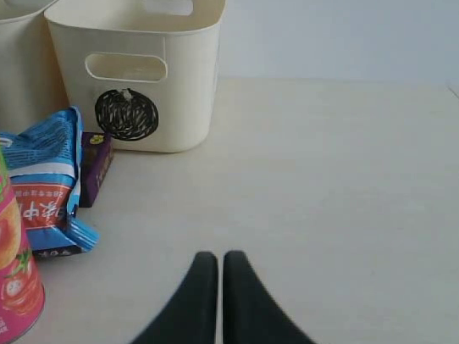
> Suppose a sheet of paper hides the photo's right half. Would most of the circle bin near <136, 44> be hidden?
No
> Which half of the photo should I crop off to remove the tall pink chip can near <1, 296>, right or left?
Left
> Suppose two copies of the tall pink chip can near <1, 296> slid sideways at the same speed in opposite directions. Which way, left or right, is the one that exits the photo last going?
Right
